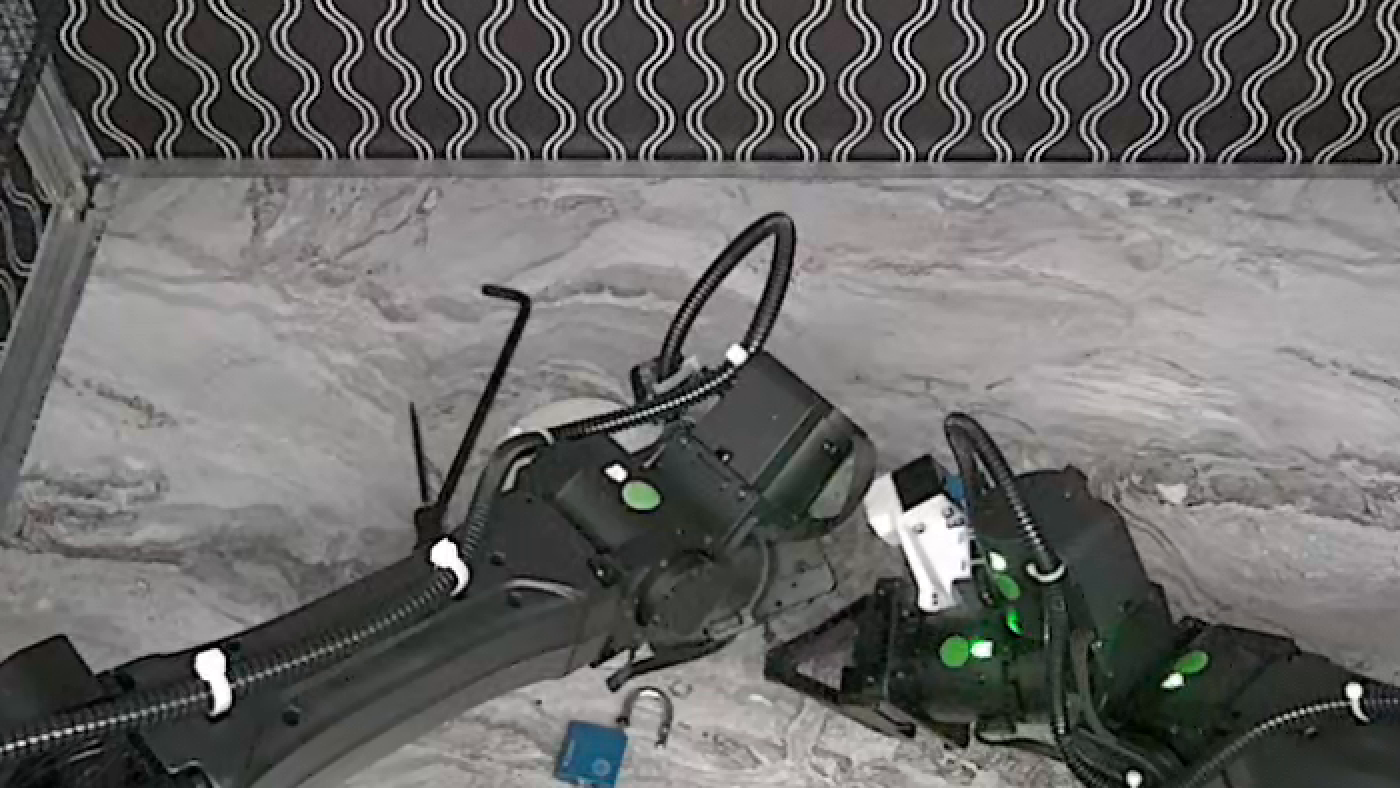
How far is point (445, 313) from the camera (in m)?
1.132
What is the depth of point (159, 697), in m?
0.468
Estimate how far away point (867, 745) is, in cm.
92.1
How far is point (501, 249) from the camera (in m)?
1.178
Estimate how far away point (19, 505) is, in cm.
102.8
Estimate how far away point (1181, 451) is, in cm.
105.9
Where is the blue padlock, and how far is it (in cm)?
(589, 753), 90.8 cm
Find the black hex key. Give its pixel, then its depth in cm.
(501, 365), 110.1 cm
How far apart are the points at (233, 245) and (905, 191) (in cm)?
54.0
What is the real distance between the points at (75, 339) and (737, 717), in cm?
58.3
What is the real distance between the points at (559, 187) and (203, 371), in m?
0.314
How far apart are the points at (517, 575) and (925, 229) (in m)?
0.712
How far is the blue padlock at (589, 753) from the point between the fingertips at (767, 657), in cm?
15.4
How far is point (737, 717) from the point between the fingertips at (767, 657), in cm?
12.1
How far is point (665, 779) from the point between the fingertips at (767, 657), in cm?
13.8
